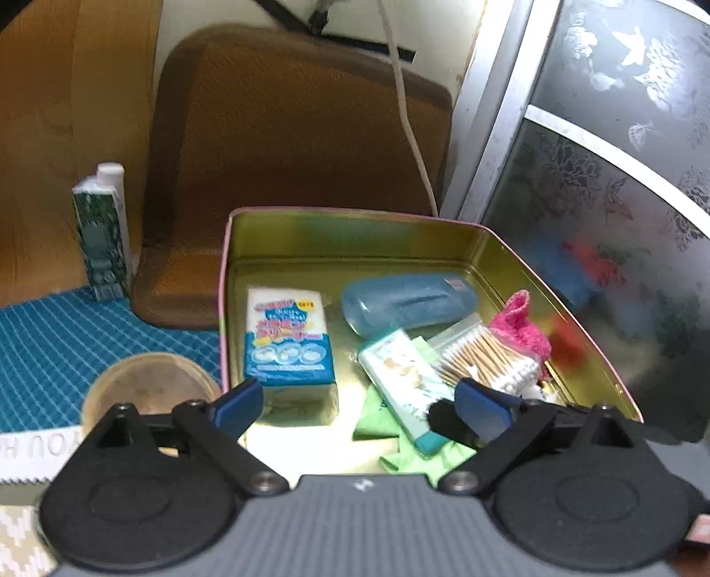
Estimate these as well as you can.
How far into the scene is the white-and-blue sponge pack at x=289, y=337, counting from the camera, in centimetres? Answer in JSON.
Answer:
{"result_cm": 22.4}
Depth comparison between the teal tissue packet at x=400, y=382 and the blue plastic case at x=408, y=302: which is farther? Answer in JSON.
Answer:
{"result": "blue plastic case"}
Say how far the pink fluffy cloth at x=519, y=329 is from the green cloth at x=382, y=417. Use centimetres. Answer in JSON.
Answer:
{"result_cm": 14.4}
